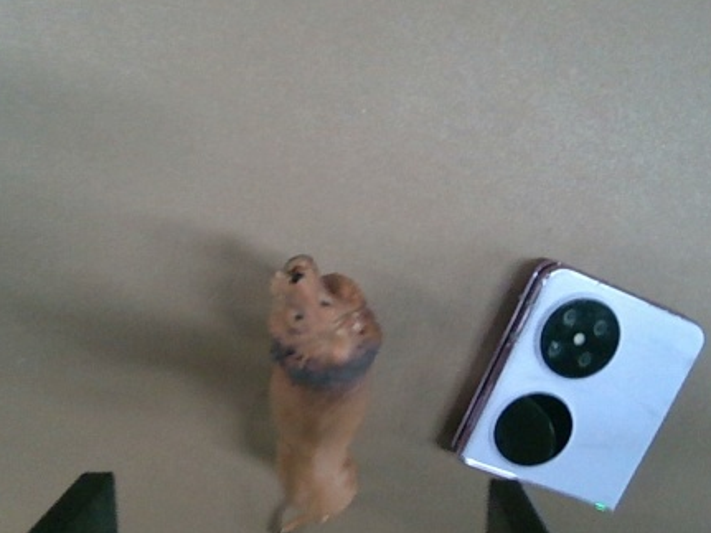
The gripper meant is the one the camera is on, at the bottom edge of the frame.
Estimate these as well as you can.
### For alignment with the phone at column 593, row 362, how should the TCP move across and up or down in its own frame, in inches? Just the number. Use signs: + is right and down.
[+3.9, -1.0]

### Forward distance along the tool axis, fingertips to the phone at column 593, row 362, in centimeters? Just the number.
6.8

